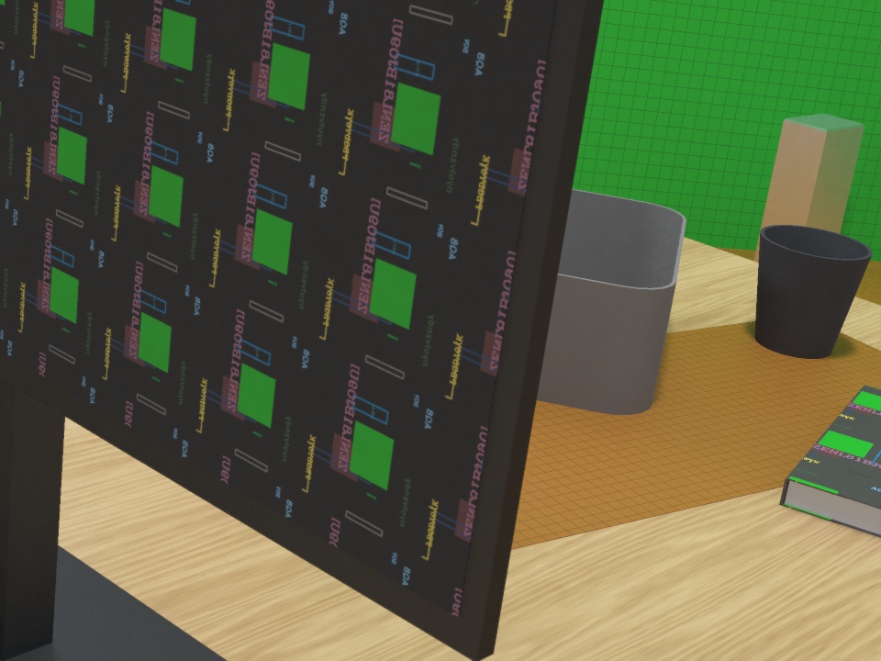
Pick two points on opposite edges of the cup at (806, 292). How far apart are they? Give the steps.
True span ~ 7.2 cm
Endpoints: (757, 283), (852, 302)
Span in the image = sqrt((852 - 757)**2 + (302 - 283)**2) = 97 px
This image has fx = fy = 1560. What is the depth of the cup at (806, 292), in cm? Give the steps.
Distance = focal length * true span / span in the image = 1560 * 7.2 / 97 = 115.8 cm
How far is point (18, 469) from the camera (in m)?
0.638
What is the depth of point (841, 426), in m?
1.029
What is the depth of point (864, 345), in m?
1.252
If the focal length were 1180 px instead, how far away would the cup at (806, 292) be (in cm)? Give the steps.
Distance = focal length * true span / span in the image = 1180 * 7.2 / 97 = 87.6 cm
